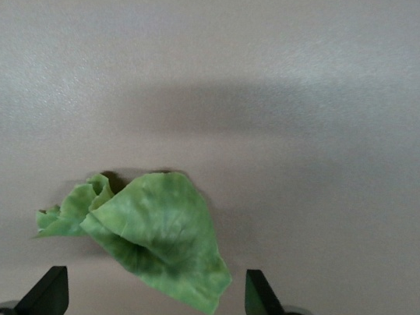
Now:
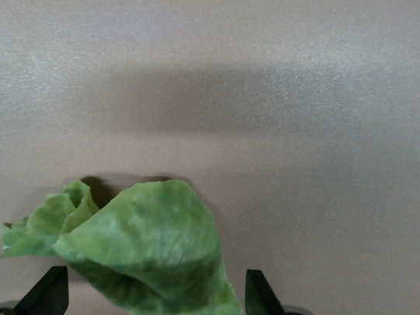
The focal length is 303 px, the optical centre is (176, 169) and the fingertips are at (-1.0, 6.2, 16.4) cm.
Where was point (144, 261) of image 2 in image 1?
[152, 233]
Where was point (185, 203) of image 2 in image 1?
[183, 190]
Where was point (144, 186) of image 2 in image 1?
[151, 176]
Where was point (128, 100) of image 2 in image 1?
[137, 110]
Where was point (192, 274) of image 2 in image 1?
[190, 245]
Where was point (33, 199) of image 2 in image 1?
[63, 191]
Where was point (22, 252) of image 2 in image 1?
[54, 232]
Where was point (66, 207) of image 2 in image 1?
[90, 195]
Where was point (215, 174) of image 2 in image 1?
[207, 167]
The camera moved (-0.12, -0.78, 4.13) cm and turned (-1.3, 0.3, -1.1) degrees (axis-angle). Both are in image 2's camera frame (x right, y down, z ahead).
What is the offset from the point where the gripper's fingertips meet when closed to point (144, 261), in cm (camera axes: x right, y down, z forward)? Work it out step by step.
Match in image 1: (152, 233)
Lens distortion: small
Without the rotation = (152, 233) rotated by (1.3, -0.3, 1.1) degrees = (149, 225)
Disparity in y = 225 - 261 = -36 px
Pixels from centre = 225 - 169 = 56 px
Depth = (focal length * move down - pixels from centre * move ahead) / disparity = (303 * (-0.78) - 56 * 4.13) / (-36) = (-236.34 - 231.28) / (-36) = -467.62 / (-36) = 13.0 cm
Right of the camera = (x - centre x) * depth / focal length = (144 - 176) * 13.0 / 303 = -1.4 cm
Down from the camera = (y - centre y) * depth / focal length = (261 - 169) * 13.0 / 303 = 3.9 cm
From the fingertips = (right, down, depth) - fingertips = (-1.4, 3.9, 13.0) - (-1.0, 6.2, 16.4) = (-0.4, -2.3, -3.4) cm
Would closing now pinch that exact spot? no
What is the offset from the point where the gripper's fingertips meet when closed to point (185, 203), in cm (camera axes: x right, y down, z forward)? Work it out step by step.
Match in image 1: (183, 190)
Lens distortion: small
Without the rotation = (183, 190) rotated by (1.3, -0.3, 1.1) degrees = (181, 183)
Disparity in y = 183 - 203 = -20 px
Pixels from centre = 183 - 169 = 14 px
Depth = (focal length * move down - pixels from centre * move ahead) / disparity = (303 * (-0.78) - 14 * 4.13) / (-20) = (-236.34 - 57.82) / (-20) = -294.16 / (-20) = 14.7 cm
Right of the camera = (x - centre x) * depth / focal length = (185 - 176) * 14.7 / 303 = 0.4 cm
Down from the camera = (y - centre y) * depth / focal length = (203 - 169) * 14.7 / 303 = 1.6 cm
From the fingertips = (right, down, depth) - fingertips = (0.4, 1.6, 14.7) - (-1.0, 6.2, 16.4) = (1.4, -4.6, -1.7) cm
Would closing now pinch that exact spot? no
